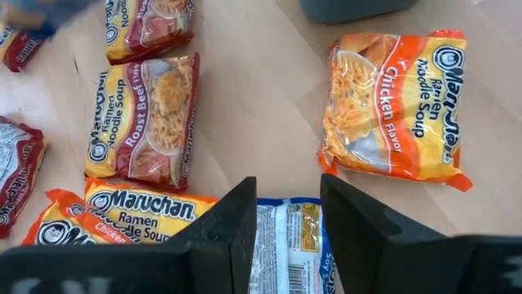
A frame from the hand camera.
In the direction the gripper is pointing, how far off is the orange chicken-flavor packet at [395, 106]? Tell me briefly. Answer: Around 10.6 cm to go.
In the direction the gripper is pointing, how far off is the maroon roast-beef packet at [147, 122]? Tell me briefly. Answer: Around 14.3 cm to go.
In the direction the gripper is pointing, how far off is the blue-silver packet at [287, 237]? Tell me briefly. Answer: Around 6.8 cm to go.
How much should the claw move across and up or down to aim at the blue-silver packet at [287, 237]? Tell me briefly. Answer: Just 1.0 cm to the right and 7.8 cm down.
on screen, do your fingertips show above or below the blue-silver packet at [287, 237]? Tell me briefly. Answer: The fingertips appear above the blue-silver packet at [287, 237] in the photo.
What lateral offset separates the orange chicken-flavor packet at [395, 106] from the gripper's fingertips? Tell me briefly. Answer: Should be 9.3 cm to the right.
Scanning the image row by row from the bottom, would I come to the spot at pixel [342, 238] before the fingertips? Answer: Yes.
